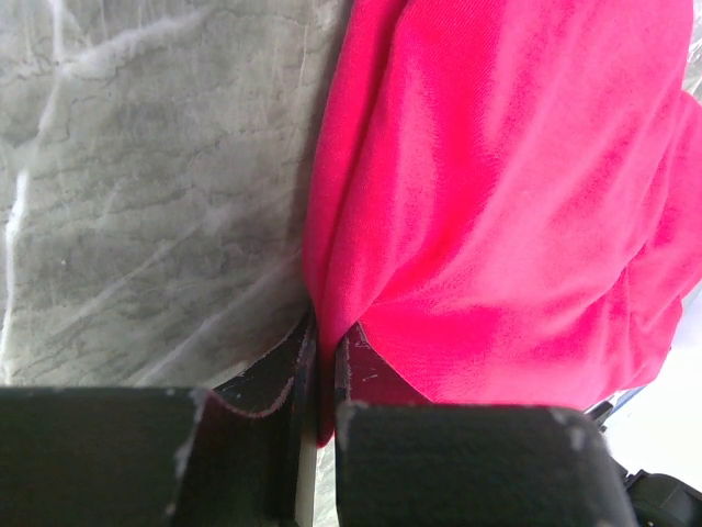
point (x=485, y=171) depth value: 14.0 cm
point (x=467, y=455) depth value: 3.1 cm
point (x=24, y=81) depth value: 7.7 cm
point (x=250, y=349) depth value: 14.3 cm
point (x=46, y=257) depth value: 9.4 cm
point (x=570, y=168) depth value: 17.3 cm
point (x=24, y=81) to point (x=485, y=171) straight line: 12.1 cm
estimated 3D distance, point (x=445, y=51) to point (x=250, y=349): 10.9 cm
